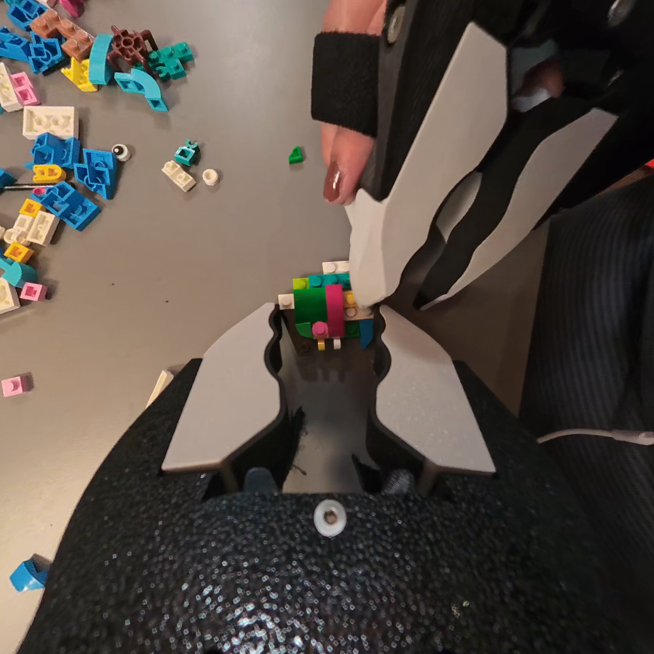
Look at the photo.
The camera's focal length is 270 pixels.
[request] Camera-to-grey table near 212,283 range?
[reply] 14.5 centimetres
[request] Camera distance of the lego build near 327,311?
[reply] 13.2 centimetres
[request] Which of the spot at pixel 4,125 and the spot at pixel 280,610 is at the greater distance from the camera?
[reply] the spot at pixel 4,125
